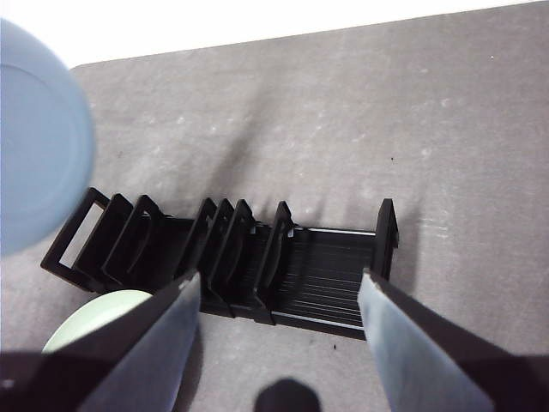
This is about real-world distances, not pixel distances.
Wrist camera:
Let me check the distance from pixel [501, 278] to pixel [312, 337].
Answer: It's about 19.2 centimetres.
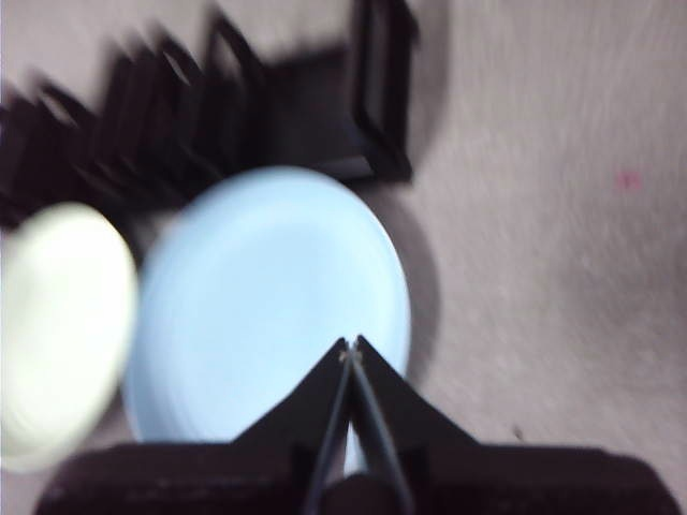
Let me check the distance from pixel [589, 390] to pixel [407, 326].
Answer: It's about 9.1 centimetres.
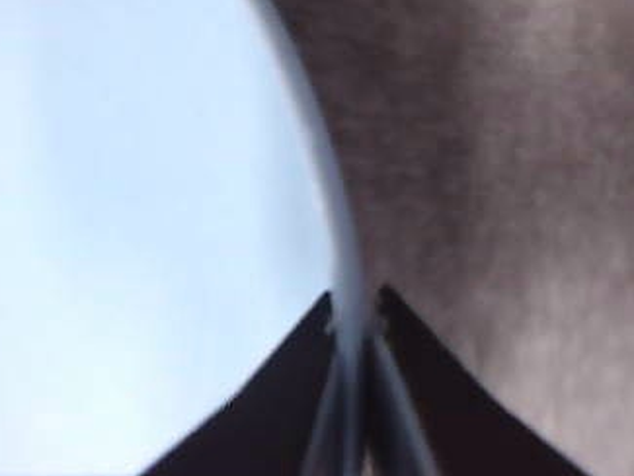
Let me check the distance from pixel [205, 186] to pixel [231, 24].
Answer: It's about 3.1 centimetres.
